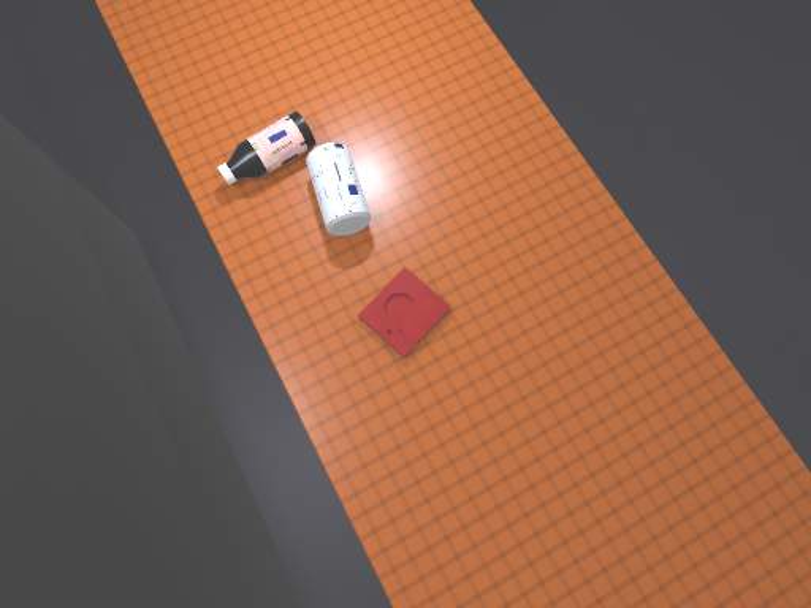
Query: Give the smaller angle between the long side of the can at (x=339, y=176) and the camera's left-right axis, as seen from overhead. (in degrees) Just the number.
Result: 72
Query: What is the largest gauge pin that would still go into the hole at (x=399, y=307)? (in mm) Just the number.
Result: 44
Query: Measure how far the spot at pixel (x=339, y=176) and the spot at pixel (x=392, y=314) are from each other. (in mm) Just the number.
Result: 207
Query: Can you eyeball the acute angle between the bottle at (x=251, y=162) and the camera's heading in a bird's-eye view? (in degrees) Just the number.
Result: 54
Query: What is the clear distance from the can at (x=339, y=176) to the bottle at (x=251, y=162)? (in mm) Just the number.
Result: 22
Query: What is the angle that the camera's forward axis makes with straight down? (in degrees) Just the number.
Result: 16
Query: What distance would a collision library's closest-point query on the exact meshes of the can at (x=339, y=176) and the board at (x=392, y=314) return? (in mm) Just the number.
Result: 82
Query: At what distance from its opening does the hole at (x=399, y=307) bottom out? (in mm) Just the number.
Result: 6
